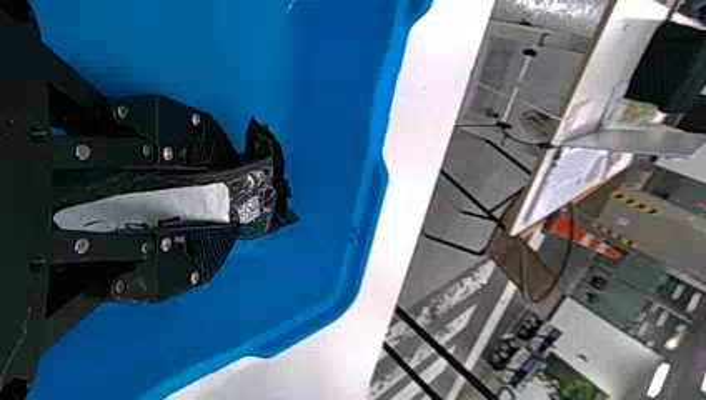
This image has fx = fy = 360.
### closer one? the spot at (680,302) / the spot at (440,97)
spot at (440,97)

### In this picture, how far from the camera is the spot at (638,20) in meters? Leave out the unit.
0.809

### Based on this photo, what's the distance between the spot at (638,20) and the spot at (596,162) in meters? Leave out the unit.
0.504

